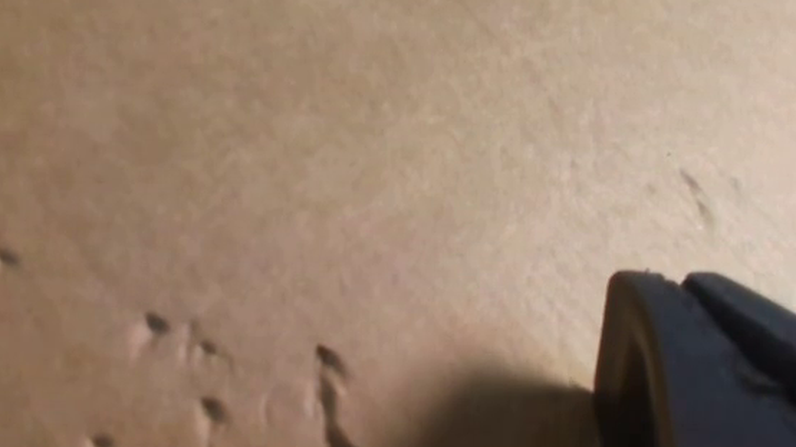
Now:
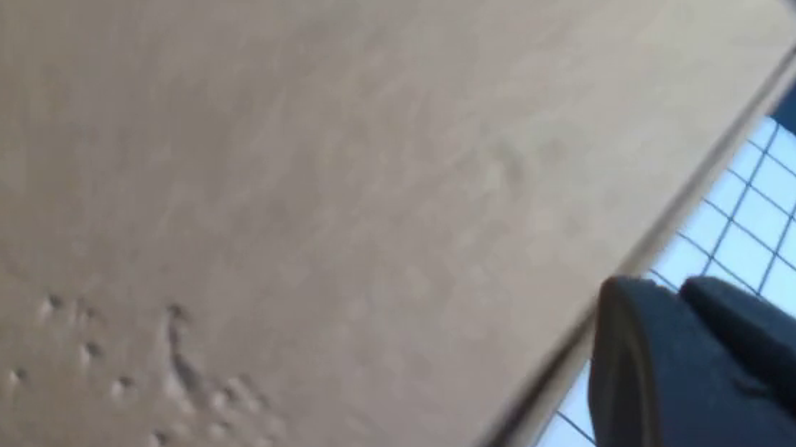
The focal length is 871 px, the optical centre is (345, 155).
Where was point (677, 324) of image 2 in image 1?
on the gripper
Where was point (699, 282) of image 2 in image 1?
on the gripper
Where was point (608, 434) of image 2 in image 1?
on the gripper
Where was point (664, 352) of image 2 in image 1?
on the gripper
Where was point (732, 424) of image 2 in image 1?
on the gripper
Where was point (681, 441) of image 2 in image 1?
on the gripper
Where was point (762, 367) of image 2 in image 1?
on the gripper
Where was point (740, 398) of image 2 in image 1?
on the gripper
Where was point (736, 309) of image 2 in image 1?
on the gripper
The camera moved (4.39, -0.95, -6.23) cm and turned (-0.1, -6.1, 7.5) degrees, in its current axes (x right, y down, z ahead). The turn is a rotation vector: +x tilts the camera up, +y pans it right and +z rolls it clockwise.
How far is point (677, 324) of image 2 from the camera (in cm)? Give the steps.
Match in image 1: it moves with the camera, so can't triangulate
Depth by eye: about 10.0 cm
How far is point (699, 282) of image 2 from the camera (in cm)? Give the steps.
Match in image 1: it moves with the camera, so can't triangulate
Depth by eye: about 11.4 cm
